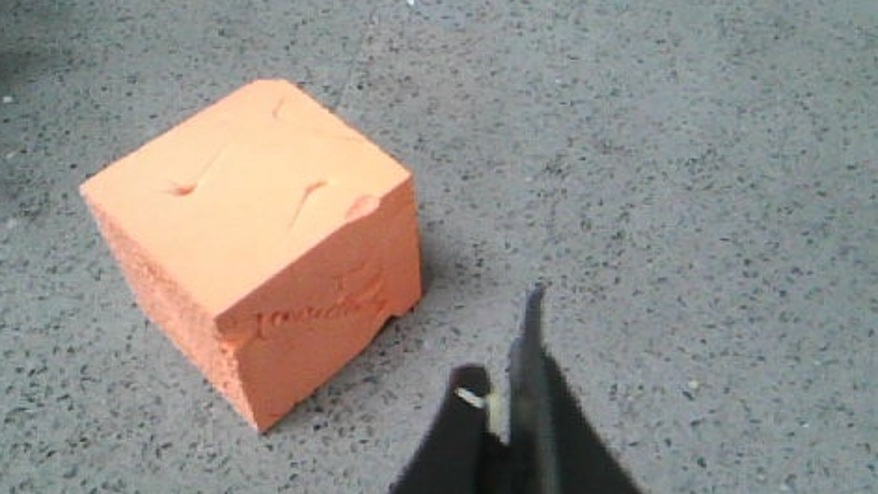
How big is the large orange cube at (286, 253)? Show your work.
Actual span ~ 8.2 cm
Edges: (178, 125), (365, 346)
Span in the image = sqrt((365 - 178)**2 + (346 - 125)**2) = 289 px
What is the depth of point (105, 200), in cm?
23.6
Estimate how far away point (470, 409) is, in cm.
9.9
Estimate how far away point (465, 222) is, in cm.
30.8
